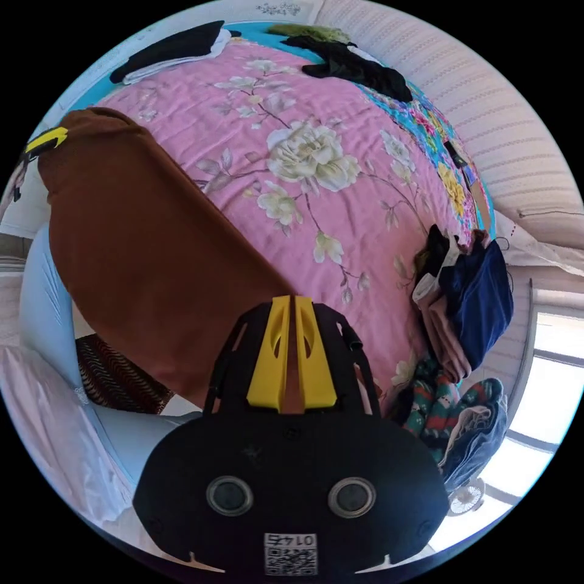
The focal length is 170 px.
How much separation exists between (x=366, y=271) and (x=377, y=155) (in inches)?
9.88

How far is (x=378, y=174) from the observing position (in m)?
0.25

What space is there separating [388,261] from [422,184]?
0.864 feet

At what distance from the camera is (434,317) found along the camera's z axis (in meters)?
0.26

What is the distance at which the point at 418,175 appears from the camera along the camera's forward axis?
28.5cm

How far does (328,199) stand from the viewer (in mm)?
226

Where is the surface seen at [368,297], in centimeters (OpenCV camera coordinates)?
(12.0, -0.1, 25.8)

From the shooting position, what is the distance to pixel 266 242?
0.663 ft

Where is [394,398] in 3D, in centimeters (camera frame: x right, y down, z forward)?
(22.9, 22.7, 31.1)

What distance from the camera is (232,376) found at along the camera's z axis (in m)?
0.07

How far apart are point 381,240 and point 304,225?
14.3 centimetres

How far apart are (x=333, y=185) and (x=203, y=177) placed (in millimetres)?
190

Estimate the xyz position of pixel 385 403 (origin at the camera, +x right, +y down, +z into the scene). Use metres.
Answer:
(0.204, 0.233, 0.305)

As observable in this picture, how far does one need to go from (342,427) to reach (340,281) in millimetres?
210

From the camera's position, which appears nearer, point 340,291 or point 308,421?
point 308,421

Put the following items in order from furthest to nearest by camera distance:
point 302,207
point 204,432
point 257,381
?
point 302,207, point 257,381, point 204,432

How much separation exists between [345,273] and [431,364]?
33.7 cm

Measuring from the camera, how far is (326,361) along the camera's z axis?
7.4 cm

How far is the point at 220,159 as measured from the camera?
17.8 cm

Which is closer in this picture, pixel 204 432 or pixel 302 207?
pixel 204 432

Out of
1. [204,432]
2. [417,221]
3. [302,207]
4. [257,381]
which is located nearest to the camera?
[204,432]

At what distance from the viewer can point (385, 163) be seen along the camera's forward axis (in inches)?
9.96
